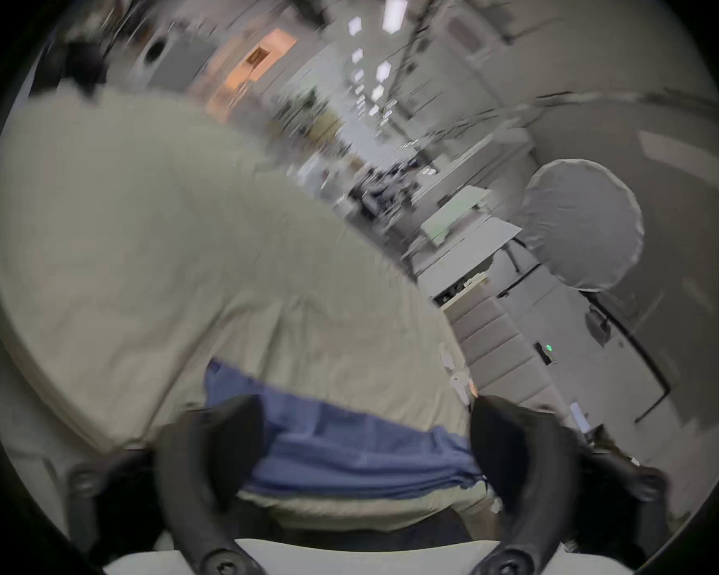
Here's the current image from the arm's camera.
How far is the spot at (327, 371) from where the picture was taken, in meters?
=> 0.331 m
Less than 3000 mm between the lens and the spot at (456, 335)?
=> yes
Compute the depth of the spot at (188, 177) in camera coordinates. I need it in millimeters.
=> 297 mm
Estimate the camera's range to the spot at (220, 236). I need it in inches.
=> 11.8 in
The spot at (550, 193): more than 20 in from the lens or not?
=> yes
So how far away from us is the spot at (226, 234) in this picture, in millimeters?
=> 313 mm
